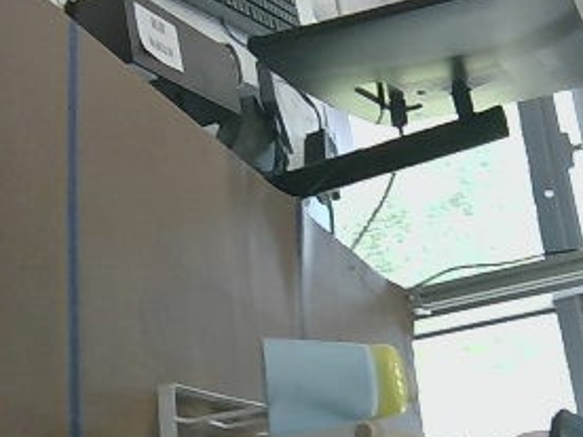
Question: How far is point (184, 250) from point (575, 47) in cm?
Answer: 57 cm.

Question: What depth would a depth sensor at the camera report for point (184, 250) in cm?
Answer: 86 cm.

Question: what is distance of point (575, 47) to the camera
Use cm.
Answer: 117 cm.

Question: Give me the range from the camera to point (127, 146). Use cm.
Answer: 81 cm.

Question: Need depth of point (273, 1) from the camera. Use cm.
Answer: 148 cm.

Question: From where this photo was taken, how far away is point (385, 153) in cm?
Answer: 123 cm.

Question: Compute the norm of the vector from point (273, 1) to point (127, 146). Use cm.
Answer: 72 cm.

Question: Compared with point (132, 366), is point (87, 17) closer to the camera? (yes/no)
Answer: No.

